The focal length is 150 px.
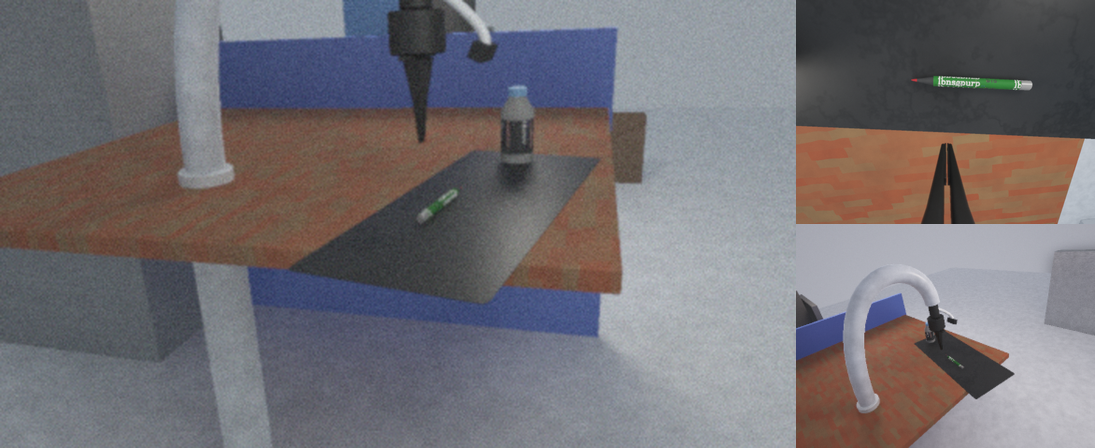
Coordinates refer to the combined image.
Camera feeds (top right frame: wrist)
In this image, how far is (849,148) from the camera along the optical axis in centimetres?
22.9

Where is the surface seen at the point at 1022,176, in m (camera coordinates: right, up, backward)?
(0.137, -0.114, -0.265)

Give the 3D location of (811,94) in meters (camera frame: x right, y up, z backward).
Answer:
(-0.172, 0.022, -0.192)

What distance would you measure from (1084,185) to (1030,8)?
1.623 m

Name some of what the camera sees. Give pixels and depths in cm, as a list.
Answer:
- marker (976, 82): 18.1 cm

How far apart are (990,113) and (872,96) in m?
0.161

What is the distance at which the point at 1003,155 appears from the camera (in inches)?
9.63

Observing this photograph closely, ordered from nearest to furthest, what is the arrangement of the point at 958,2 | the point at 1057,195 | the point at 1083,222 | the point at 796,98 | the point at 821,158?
the point at 958,2 → the point at 796,98 → the point at 821,158 → the point at 1057,195 → the point at 1083,222

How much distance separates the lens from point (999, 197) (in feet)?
0.936

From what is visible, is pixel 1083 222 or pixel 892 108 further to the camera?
pixel 1083 222

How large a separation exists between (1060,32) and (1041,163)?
0.653ft

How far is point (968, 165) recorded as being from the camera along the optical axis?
0.251m

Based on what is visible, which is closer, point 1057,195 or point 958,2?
point 958,2

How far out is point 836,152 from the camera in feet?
0.756

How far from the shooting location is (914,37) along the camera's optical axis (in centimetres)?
17.0

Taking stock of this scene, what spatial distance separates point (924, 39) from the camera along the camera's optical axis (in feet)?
0.561

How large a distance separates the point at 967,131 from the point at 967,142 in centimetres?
2.2

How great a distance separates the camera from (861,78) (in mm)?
186
